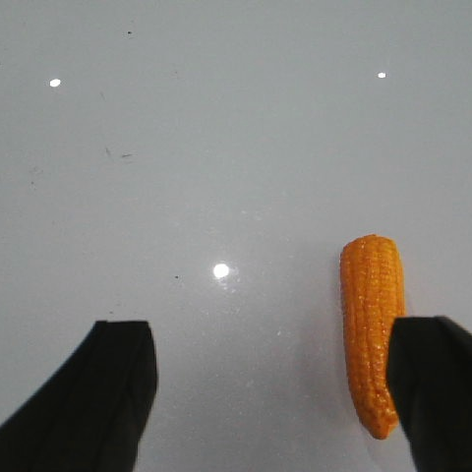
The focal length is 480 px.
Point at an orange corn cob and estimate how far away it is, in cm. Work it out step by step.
Location: (372, 270)
Opposite edges: (369, 235), (380, 437)
Size in the image = √((380 - 369)² + (437 - 235)²) = 202 px
Actual size ≈ 13.4 cm
Depth = focal length · actual size / size in the image = 480 · 13.4 / 202 = 31.8 cm
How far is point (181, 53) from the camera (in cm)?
57.6
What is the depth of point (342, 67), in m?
0.533
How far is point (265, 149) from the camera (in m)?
0.471
